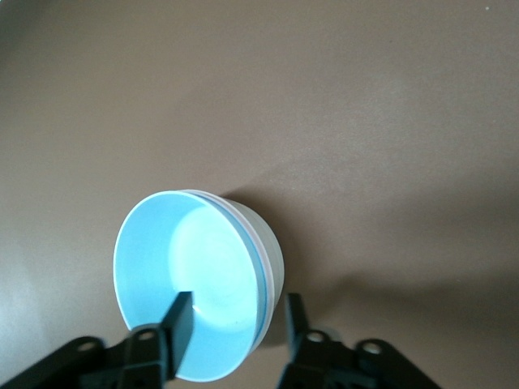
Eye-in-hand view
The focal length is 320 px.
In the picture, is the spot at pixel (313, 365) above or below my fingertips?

below

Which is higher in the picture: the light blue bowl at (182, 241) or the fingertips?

the light blue bowl at (182, 241)

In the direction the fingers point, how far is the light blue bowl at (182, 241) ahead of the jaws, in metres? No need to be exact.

~0.08 metres

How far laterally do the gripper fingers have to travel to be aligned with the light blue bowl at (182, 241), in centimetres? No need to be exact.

5 centimetres to the left

